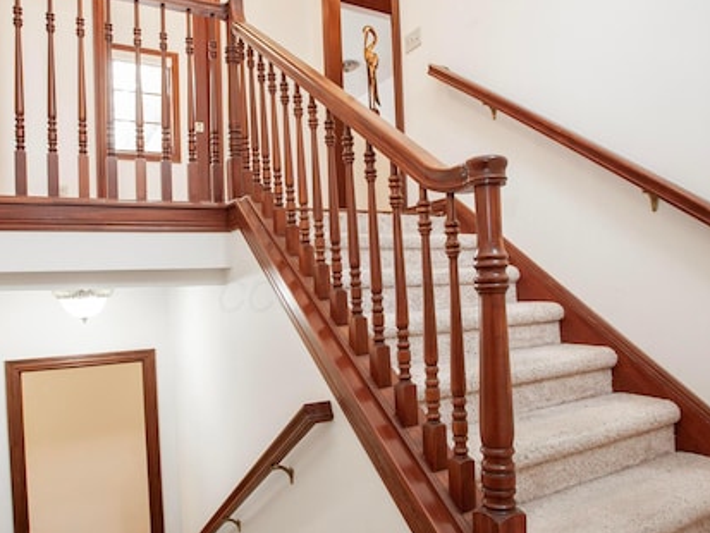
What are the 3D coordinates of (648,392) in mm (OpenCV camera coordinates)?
(1110, 483, 2012)

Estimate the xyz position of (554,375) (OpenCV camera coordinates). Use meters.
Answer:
(0.72, 0.40, 1.91)

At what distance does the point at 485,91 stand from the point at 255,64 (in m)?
1.11

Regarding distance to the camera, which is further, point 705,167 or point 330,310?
point 705,167

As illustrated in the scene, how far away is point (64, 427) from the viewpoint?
4.79m

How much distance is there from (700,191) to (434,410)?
1345 mm

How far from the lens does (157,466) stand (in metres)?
3.78

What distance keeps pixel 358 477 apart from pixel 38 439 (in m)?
4.59

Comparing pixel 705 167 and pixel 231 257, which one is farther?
pixel 231 257

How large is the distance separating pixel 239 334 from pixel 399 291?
1147mm

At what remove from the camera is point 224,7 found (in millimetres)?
2417

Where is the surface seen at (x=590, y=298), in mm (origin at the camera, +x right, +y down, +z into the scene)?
(998, 140, 2270)

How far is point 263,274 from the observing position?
1959 millimetres

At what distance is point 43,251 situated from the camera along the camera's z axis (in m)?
2.04

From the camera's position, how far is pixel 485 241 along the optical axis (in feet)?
3.49

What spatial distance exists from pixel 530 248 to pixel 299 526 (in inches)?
64.6

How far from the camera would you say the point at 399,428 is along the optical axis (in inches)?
50.8

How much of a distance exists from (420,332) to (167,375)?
2.68m

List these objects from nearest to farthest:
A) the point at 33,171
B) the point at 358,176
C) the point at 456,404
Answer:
the point at 456,404
the point at 33,171
the point at 358,176

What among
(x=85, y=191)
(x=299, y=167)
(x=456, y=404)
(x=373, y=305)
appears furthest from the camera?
(x=85, y=191)

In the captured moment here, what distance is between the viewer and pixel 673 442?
1.91 m

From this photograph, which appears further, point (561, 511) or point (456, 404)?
point (561, 511)

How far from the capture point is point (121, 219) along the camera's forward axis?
2171mm
